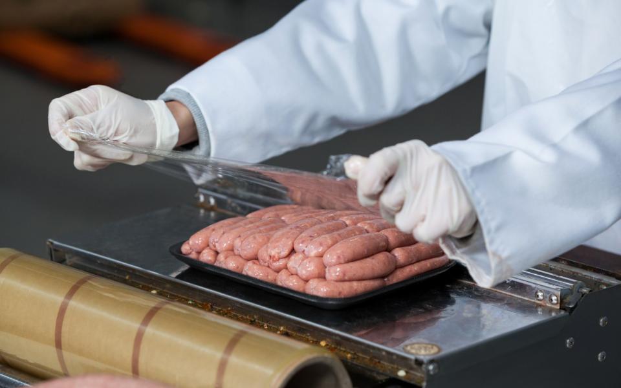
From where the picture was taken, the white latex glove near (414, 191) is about 124.2 centimeters away.
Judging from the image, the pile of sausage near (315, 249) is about 27.6 centimeters long.
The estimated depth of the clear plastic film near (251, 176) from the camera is 142.3 centimeters.
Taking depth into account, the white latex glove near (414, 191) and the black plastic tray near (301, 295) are 17.4 centimeters apart.
